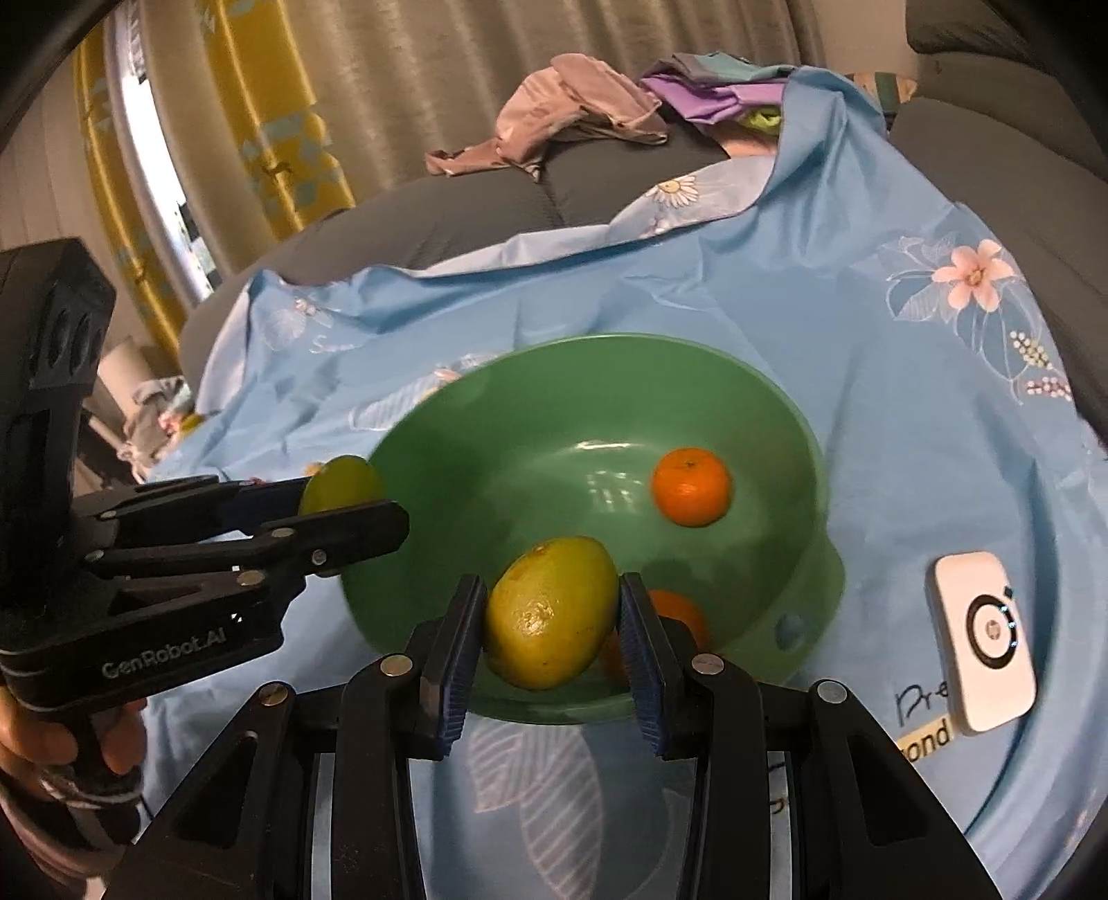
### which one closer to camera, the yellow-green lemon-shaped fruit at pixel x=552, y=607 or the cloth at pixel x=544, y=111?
the yellow-green lemon-shaped fruit

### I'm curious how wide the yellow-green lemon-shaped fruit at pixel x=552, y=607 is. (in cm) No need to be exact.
3 centimetres

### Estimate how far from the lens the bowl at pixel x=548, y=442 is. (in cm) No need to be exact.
27 centimetres

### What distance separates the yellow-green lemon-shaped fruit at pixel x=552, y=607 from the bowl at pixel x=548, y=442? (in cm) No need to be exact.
18 centimetres

